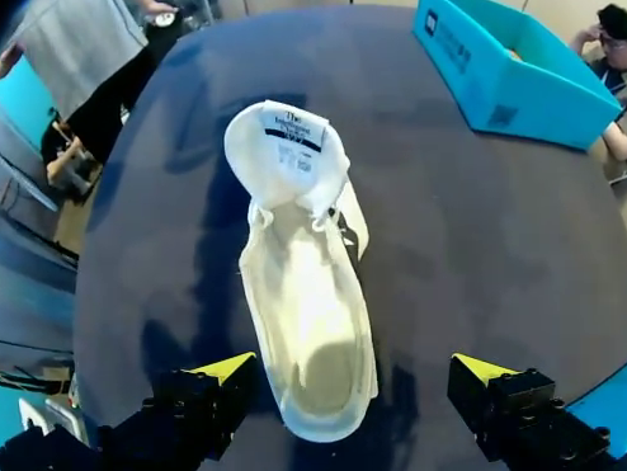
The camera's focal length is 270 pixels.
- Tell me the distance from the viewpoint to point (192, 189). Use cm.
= 33.1
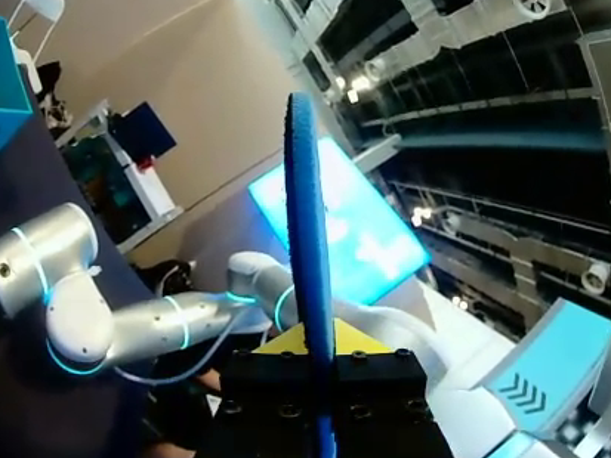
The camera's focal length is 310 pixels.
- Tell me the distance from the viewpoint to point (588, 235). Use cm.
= 410.9
